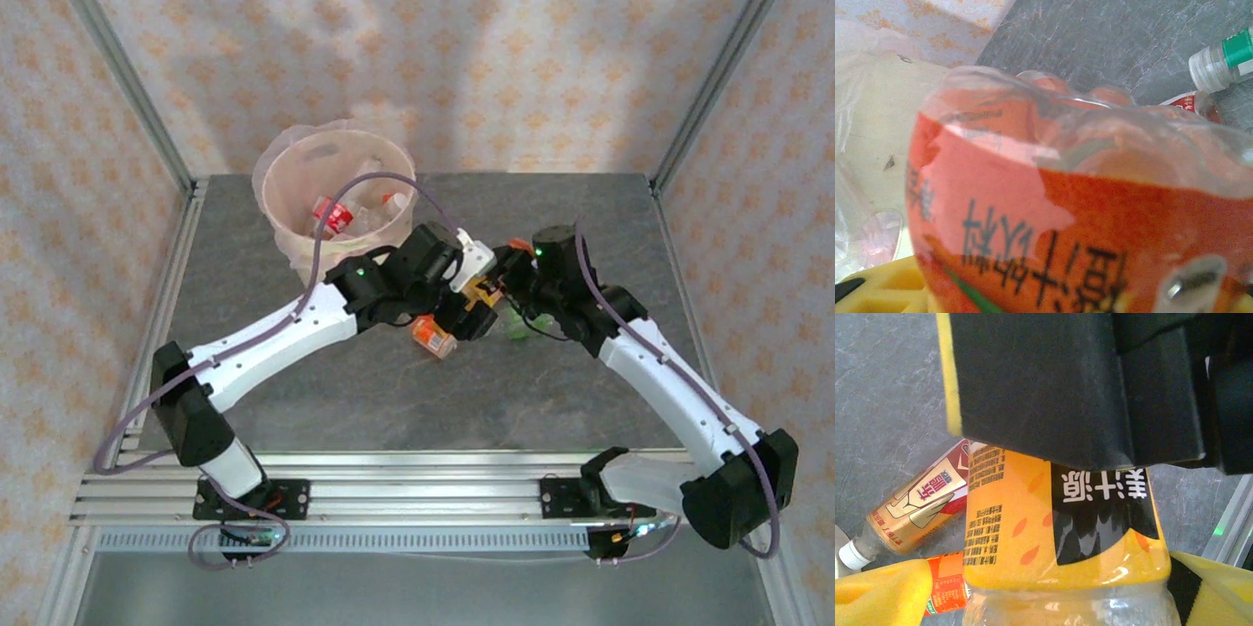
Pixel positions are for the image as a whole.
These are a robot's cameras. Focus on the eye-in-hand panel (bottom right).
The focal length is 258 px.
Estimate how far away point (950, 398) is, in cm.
5.9
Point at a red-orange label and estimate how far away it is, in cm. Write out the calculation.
Location: (945, 586)
Opposite edges: (938, 555), (948, 611)
Size in pixels = √((948 − 938)² + (611 − 555)²) = 57 px
Actual size ≈ 5.5 cm
Depth = focal length × actual size / size in pixels = 258 × 5.5 / 57 = 24.9 cm
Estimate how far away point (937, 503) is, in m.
0.267
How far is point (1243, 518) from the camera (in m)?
0.354
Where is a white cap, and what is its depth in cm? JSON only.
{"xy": [855, 556], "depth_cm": 26.0}
